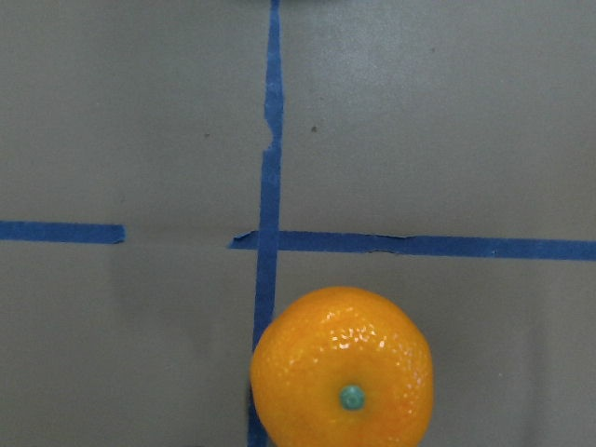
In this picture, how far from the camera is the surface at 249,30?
roughly 0.223 m
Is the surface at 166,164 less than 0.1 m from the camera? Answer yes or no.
no
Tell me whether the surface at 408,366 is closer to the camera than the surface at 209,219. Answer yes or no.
yes
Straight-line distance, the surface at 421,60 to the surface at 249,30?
roughly 0.090 m
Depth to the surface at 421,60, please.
roughly 0.220 m
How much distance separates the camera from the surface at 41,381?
roughly 0.211 m
